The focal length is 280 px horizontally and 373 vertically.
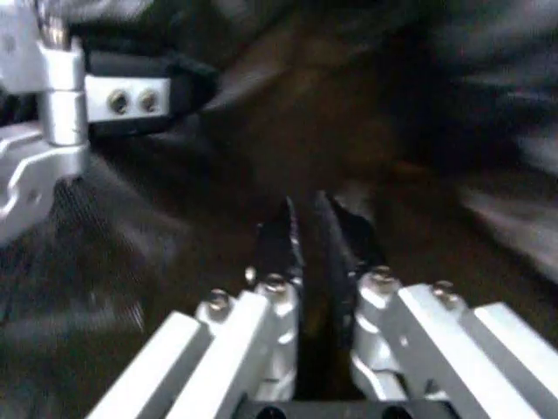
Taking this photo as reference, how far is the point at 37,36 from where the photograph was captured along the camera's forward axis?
9.3 cm

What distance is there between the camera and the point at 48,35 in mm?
95

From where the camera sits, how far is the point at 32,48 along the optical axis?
0.092m

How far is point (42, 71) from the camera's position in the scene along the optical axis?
96 mm

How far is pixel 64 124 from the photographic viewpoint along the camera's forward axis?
4.14 inches
